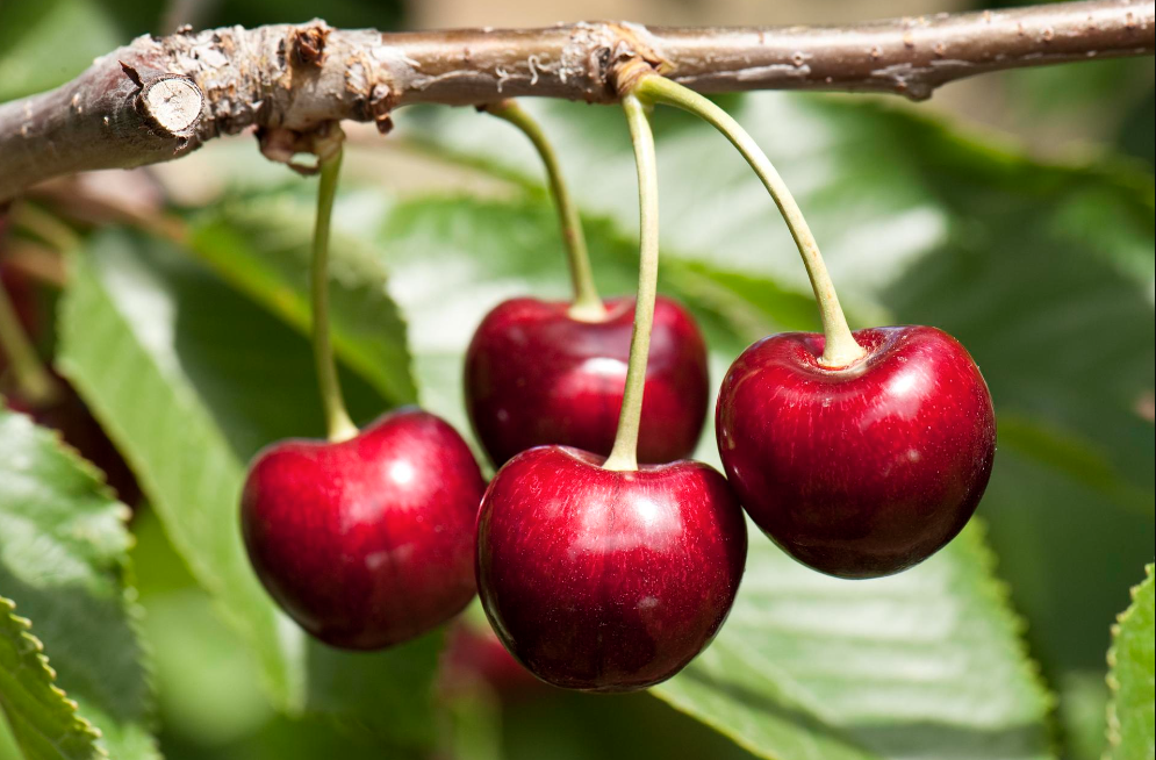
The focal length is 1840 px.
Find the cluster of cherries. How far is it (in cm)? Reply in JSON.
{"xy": [625, 518], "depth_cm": 17.0}
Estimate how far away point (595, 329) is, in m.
0.202
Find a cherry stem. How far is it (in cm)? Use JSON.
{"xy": [645, 281], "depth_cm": 17.7}
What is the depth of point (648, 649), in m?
0.171
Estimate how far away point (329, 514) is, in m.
0.191
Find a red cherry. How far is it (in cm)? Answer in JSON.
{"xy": [857, 447], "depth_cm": 16.7}
